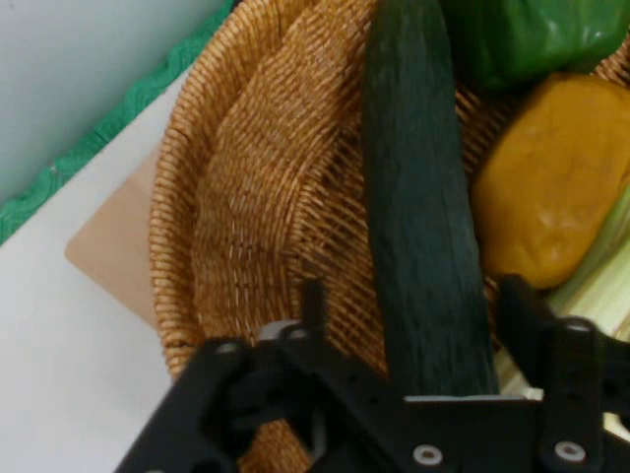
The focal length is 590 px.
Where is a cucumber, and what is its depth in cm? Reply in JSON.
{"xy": [423, 227], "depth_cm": 20.6}
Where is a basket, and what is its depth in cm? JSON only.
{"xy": [237, 227], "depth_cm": 25.3}
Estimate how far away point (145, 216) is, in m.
0.274
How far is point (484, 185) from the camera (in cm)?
22.8
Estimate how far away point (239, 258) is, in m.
0.250
